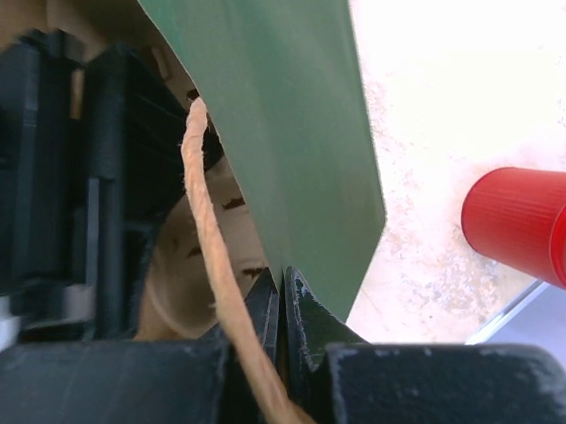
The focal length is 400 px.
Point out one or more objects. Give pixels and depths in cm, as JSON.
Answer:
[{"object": "twine handle", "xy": [214, 273], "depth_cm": 8.0}]

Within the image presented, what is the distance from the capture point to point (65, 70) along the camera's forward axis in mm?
124

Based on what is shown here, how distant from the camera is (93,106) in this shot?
137 mm

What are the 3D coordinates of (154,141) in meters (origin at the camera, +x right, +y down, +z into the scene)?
(-0.051, -0.028, 0.159)

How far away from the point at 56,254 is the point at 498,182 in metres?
0.416

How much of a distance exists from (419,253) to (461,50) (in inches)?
8.63

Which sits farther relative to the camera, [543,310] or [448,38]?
[543,310]

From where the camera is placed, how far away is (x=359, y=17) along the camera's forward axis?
1.297 feet

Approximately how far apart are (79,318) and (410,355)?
9.5 cm

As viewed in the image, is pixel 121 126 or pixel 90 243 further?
pixel 121 126

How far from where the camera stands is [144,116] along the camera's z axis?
0.156 metres

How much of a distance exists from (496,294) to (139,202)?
1.490ft

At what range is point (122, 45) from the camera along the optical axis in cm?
13.9

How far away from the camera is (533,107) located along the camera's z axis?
1.420 feet

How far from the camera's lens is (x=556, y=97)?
43.4cm

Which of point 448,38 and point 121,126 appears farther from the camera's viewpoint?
point 448,38

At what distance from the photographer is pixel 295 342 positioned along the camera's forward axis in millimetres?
81

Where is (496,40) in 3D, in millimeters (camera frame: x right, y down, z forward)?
(224, -179, 416)
